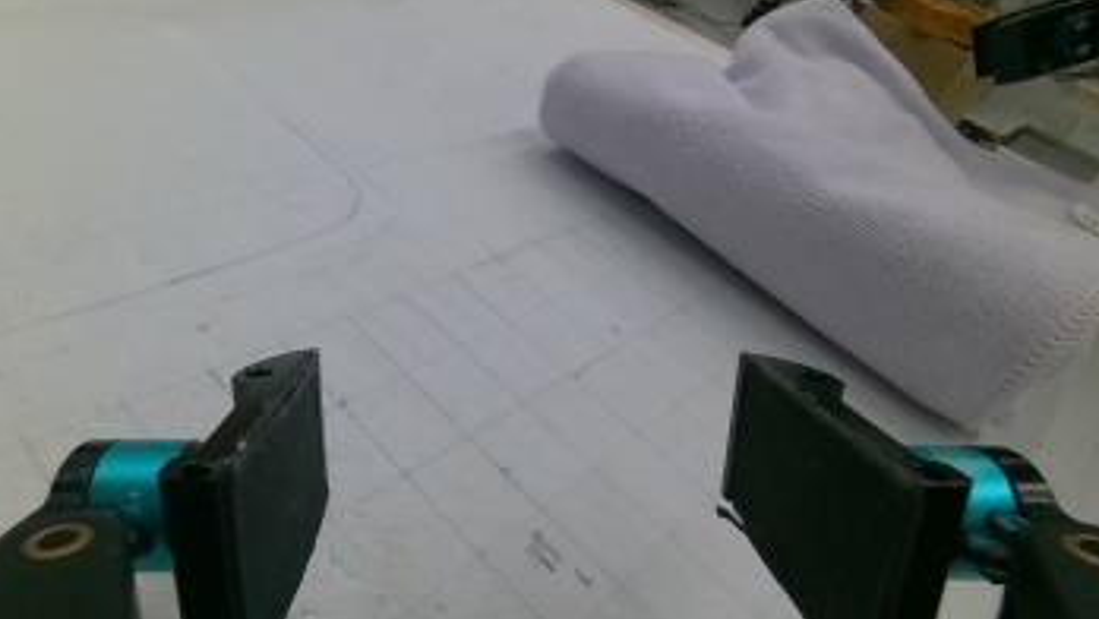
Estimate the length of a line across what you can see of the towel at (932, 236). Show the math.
Actual span ≈ 17.3 cm
Opposite edges: (653, 50), (1089, 341)
Span in pixels = sqrt((1089 - 653)^2 + (341 - 50)^2) = 524 px
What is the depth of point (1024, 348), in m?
0.181
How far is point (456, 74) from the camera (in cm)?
31.6
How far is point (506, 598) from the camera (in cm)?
13.5
